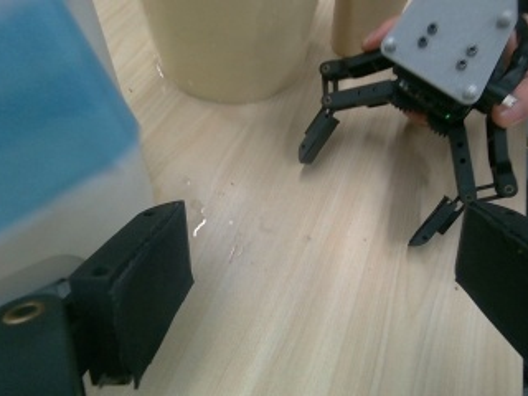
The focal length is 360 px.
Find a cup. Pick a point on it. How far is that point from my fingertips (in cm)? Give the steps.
Where the fingertips would meet: at (319, 221), depth ≈ 11.4 cm
Cup: at (231, 43), depth ≈ 25.0 cm
Ahead = object depth − fingertip depth = 25.0 − 11.4 = 13.6 cm
Right of the fingertips ≈ -5.0 cm
Down from the fingertips ≈ -11.6 cm
Total distance = √(ahead² + right² + down²) = √(13.6² + (-5.0)² + (-11.6)²) = 18.6 cm
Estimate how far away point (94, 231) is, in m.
0.164
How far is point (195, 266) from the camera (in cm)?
22.4
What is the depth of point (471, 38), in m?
0.169
